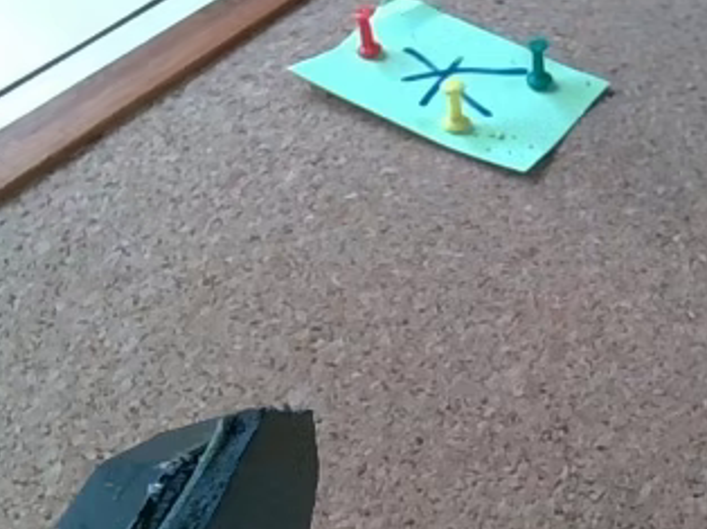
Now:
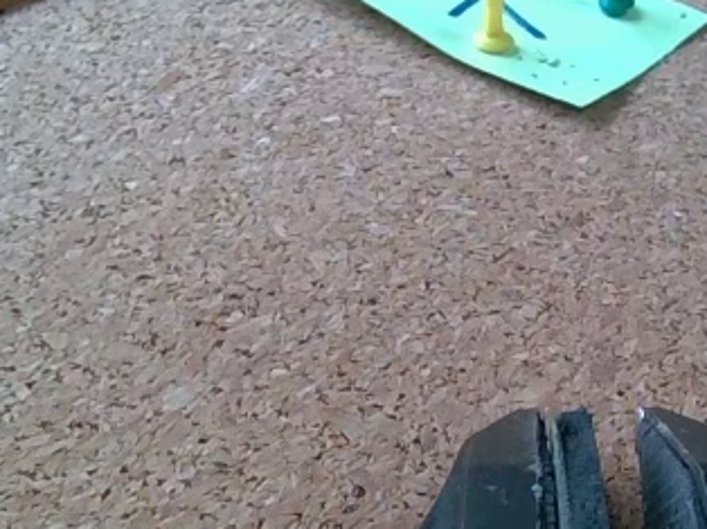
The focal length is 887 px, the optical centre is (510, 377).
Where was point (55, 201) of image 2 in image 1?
[182, 276]
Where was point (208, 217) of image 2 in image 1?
[285, 276]
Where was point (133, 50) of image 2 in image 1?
[202, 157]
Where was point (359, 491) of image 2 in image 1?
[419, 441]
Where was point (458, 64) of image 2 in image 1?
[432, 143]
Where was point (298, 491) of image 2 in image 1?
[383, 444]
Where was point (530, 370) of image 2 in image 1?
[511, 356]
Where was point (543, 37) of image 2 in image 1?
[490, 114]
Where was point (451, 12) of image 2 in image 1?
[421, 102]
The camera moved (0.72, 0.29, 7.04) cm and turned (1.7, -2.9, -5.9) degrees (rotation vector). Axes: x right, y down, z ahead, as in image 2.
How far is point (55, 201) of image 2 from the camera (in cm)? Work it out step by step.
In image 1: (182, 276)
Lens distortion: too large to triangulate
Depth by eye ≈ 13.1 cm
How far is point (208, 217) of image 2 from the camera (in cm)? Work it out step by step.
In image 1: (285, 276)
Lens distortion: small
Corrected for the turn = (285, 276) rotated by (-1.7, 2.9, 5.9) degrees = (343, 284)
Parallax in x = 343 - 208 = 135 px
Pixels from centre = 343 - 510 = -167 px
Depth = (focal length · move right - pixels from centre · move ahead) / parallax = (887 · 0.72 - (-167) · 7.04) / 135 = (638.64 - (-1175.68)) / 135 = 1814.32 / 135 = 13.4 cm
